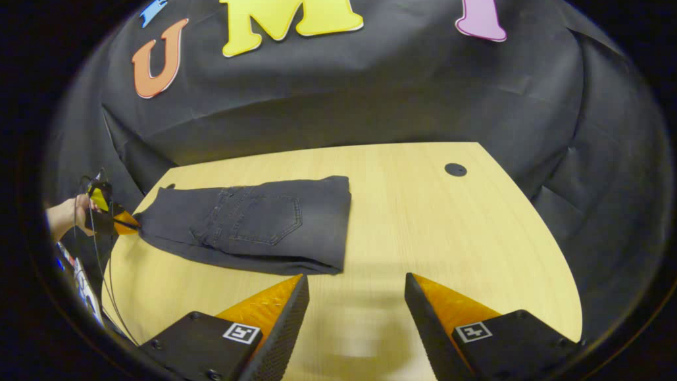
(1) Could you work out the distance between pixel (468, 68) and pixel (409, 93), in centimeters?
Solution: Roughly 18.5 cm in a straight line.
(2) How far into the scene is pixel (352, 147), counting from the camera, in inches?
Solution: Somewhere near 23.1 in.
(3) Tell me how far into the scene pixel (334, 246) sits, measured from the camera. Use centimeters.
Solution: I'd say 31.0 cm.
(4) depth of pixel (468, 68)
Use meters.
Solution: Maybe 0.367 m.
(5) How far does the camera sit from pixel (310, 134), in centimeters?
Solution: Around 57.3 cm.
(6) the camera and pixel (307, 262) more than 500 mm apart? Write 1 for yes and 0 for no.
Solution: 0
